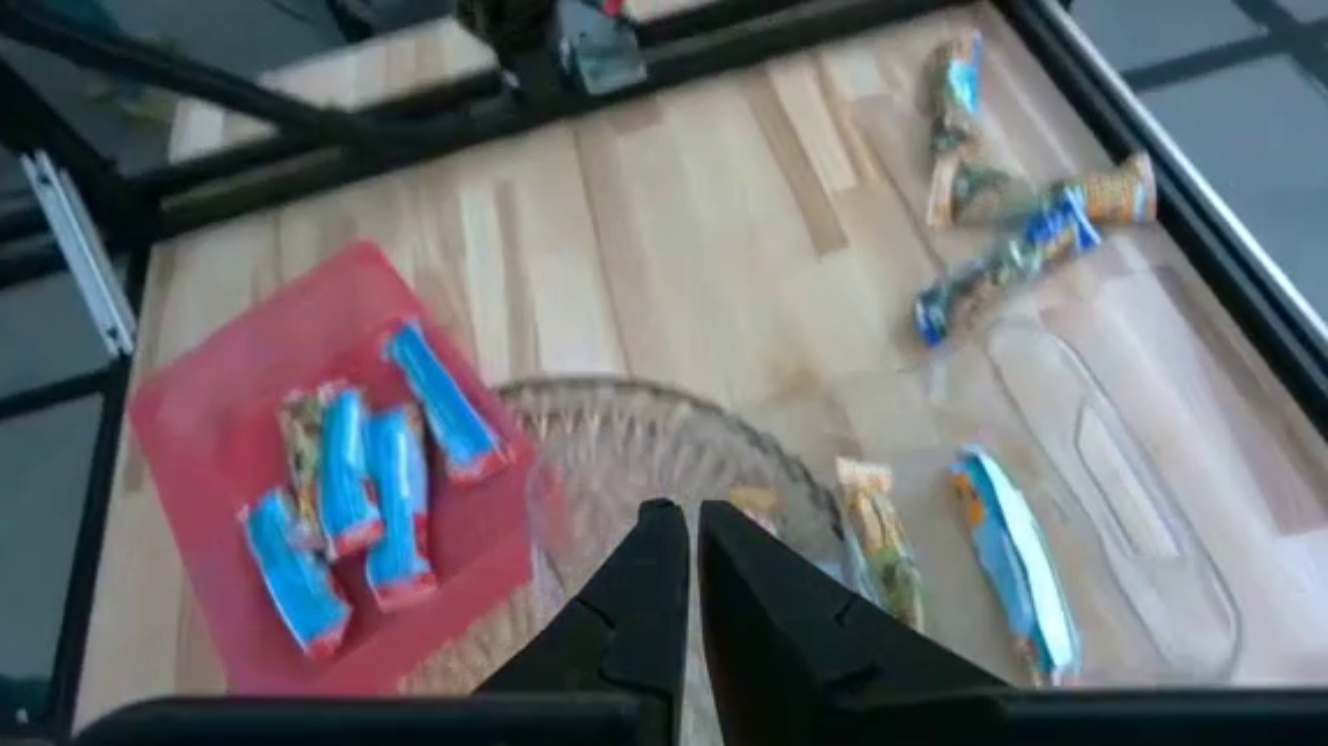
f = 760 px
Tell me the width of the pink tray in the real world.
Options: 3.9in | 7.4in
7.4in
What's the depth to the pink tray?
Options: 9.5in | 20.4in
20.4in
